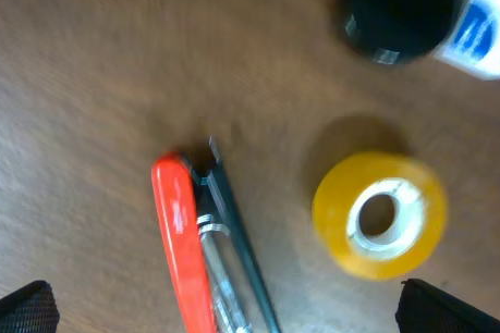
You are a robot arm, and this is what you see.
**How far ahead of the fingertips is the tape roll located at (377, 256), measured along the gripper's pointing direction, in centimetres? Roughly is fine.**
Approximately 5 cm

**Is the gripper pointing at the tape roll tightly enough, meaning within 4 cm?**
No

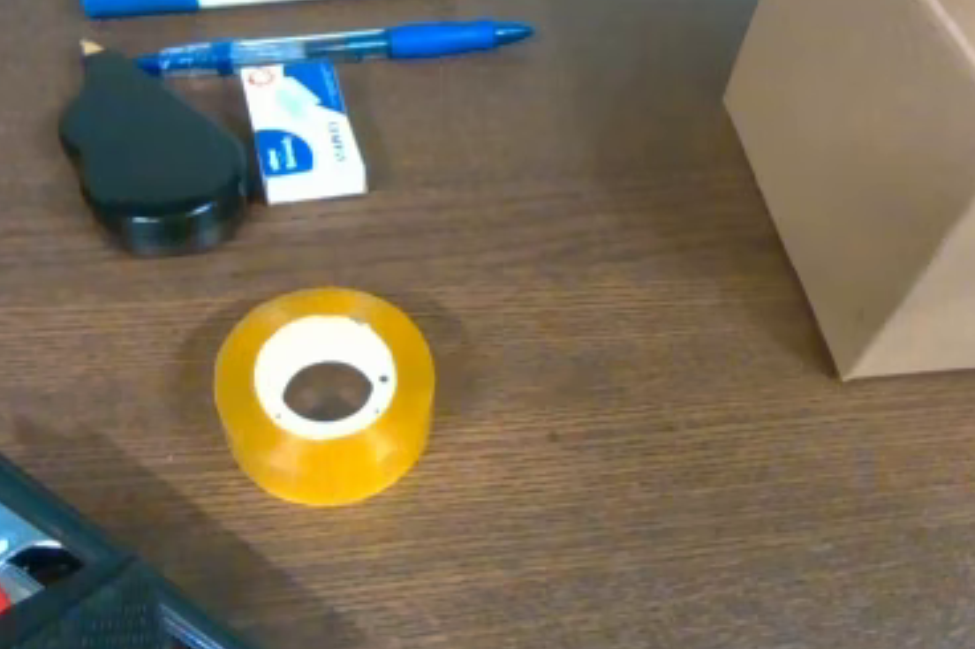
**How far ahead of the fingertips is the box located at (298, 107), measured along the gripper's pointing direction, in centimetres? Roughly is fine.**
Approximately 20 cm

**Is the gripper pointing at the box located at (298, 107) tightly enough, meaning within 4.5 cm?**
No

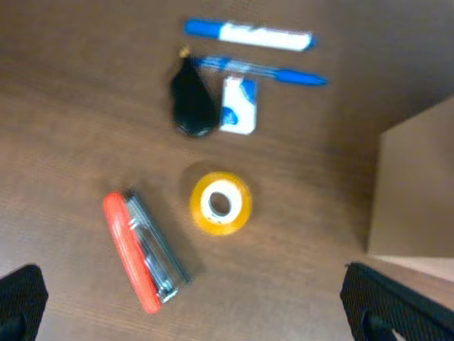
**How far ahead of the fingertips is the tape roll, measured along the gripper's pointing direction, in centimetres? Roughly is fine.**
Approximately 18 cm

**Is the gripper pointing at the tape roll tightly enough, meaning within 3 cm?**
No

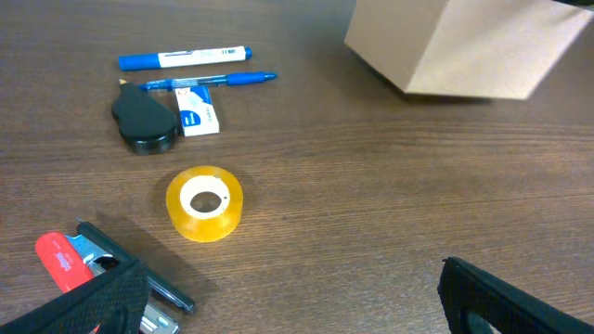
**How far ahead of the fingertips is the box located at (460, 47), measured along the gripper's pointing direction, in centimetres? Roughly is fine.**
Approximately 22 cm

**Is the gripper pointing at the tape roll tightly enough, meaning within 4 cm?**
No

